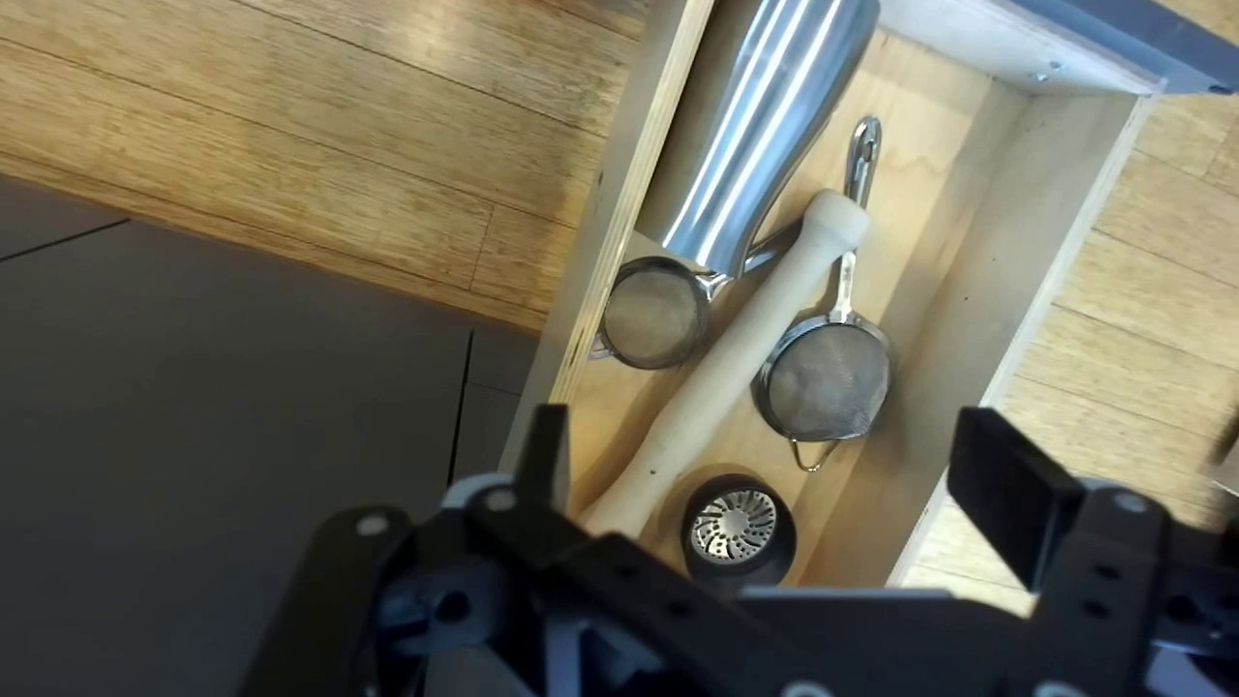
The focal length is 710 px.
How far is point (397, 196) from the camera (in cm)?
108.1
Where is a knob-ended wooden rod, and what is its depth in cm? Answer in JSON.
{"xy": [717, 386], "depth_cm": 46.1}
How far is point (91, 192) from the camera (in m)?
0.998
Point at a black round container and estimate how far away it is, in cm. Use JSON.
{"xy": [740, 532], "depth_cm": 53.0}
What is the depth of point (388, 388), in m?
0.736
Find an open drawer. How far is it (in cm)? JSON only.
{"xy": [609, 232], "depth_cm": 40.0}
